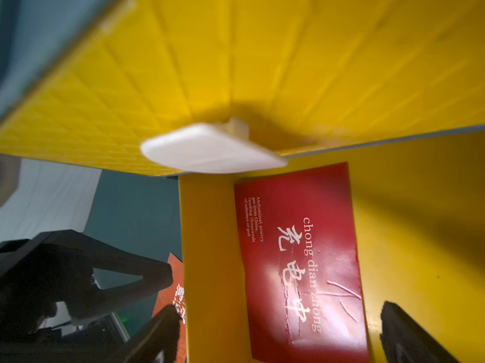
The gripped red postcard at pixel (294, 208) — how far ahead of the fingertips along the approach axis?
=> 96 millimeters
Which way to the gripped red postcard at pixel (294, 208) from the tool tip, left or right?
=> right
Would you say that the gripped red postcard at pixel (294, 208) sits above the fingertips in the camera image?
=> yes
